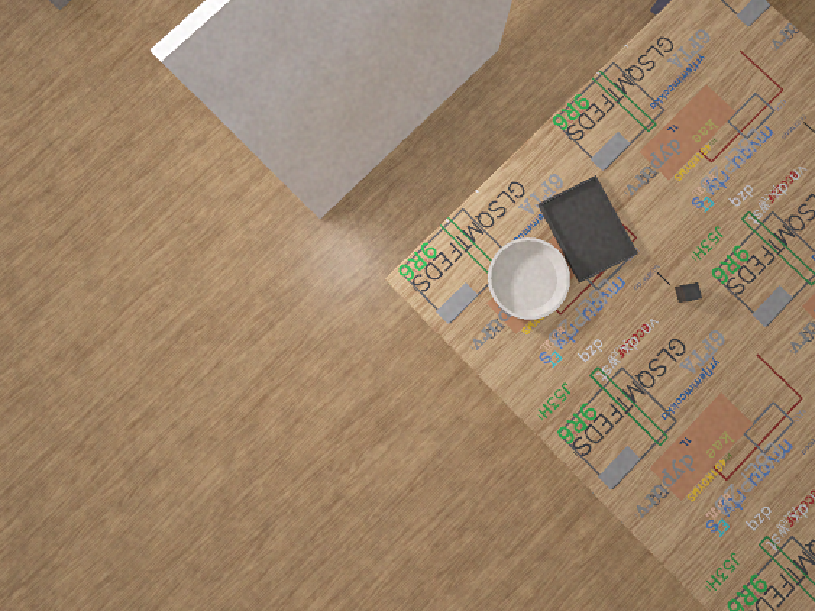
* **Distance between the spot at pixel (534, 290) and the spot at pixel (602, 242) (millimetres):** 130
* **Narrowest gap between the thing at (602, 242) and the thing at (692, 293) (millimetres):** 76
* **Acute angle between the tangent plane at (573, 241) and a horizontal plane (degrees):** 1
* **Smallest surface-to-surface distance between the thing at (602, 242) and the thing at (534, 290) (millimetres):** 13
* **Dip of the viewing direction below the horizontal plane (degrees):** 88
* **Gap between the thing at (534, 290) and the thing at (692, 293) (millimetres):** 168
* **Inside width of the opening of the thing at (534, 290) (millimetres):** 113
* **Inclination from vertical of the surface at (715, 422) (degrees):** 90
